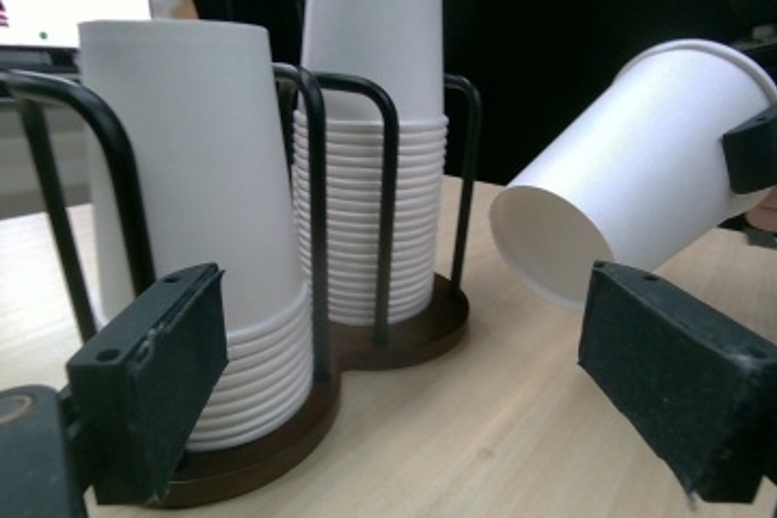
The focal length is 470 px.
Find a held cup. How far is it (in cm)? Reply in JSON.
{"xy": [633, 173], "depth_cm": 14.9}
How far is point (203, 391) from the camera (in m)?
0.09
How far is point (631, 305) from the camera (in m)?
0.08
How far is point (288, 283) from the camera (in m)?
0.16
